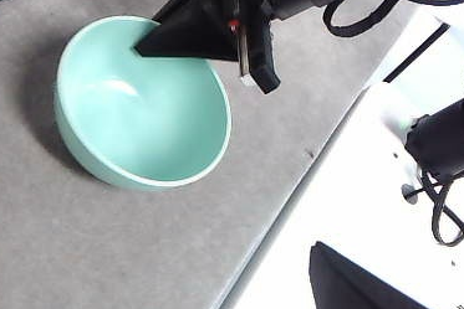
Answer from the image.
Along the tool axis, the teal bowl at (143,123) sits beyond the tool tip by 28 centimeters.
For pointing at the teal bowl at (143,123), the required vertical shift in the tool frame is down.
